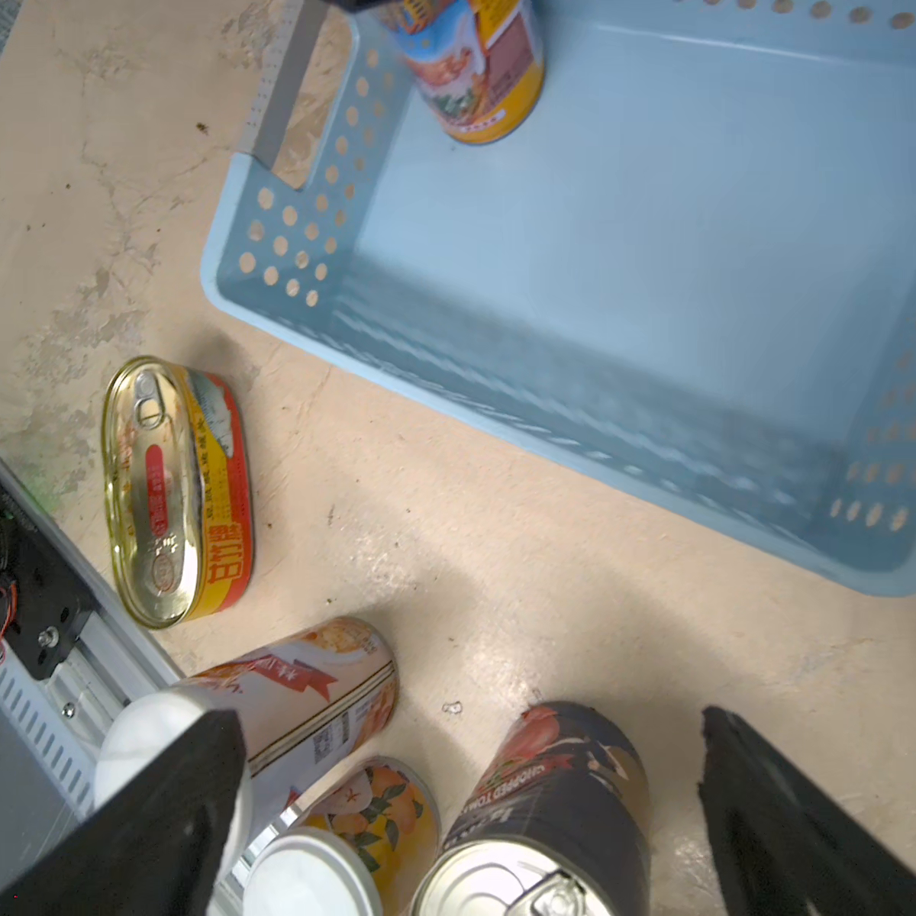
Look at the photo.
The basket seen at (744, 288) or the dark can seen at (546, 847), farther from camera?
Answer: The basket, by depth.
How wide is the yellow can seen at (179, 504), for grasping purposes?
Answer: Maybe 8.3 cm.
Length of the yellow can seen at (179, 504)?
Answer: Roughly 13.8 cm at its longest.
